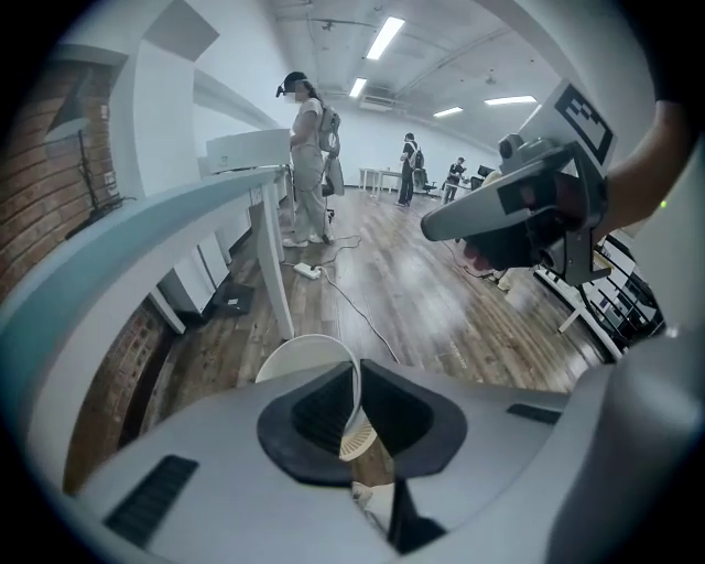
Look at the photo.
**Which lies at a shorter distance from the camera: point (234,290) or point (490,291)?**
Measured from the camera, the closer of point (234,290) and point (490,291) is point (234,290).

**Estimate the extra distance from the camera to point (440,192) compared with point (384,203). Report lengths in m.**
Point (440,192) sits deeper in the scene than point (384,203), by 1.57 metres.

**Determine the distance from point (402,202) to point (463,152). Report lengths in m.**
Measured point to point, point (402,202) and point (463,152) are 3.74 metres apart.

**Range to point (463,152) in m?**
In camera coordinates, point (463,152) has a depth of 4.44 metres.

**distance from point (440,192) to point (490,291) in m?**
A straight line from point (440,192) to point (490,291) would be 5.58 metres long.

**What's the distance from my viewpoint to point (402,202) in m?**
Looking through the camera, point (402,202) is about 3.86 metres away.

